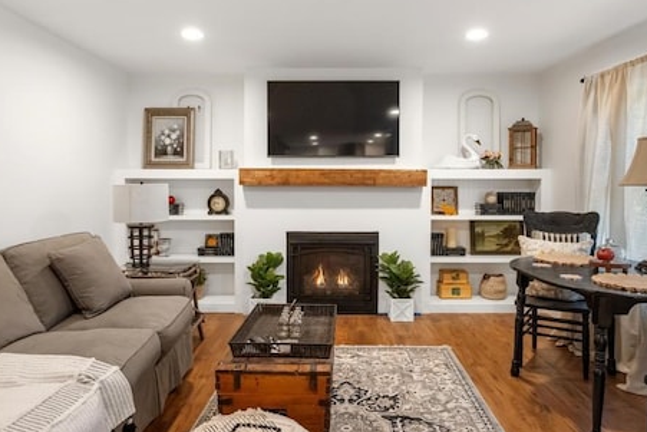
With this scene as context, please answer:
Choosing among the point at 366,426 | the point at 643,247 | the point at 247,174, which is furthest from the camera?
the point at 247,174

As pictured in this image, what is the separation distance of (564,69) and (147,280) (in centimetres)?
410

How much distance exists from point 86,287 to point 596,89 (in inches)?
158

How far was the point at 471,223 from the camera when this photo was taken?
4.80 m

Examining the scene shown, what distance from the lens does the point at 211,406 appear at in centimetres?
270

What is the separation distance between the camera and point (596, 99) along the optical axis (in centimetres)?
364

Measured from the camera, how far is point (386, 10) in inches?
116

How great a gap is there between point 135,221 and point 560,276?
294 cm

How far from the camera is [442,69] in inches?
177

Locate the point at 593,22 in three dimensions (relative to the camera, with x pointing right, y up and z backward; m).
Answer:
(1.92, 1.38, -3.16)

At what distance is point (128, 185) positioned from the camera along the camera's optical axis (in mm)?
3504

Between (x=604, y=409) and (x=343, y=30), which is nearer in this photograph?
(x=604, y=409)

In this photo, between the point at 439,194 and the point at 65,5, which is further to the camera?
the point at 439,194

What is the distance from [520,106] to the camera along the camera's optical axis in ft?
15.6

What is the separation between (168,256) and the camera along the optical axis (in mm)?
4715

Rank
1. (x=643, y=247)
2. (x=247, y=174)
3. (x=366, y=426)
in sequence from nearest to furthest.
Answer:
(x=366, y=426) < (x=643, y=247) < (x=247, y=174)

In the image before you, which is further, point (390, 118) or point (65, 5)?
point (390, 118)

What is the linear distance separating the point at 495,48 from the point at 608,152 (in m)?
1.23

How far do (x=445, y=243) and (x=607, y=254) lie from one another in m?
2.10

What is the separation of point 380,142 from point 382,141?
0.07 feet

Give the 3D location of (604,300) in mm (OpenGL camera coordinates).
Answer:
(1349, -402, -2200)

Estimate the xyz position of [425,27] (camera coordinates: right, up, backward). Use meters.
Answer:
(0.75, 1.39, -3.28)

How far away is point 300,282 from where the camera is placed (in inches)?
179
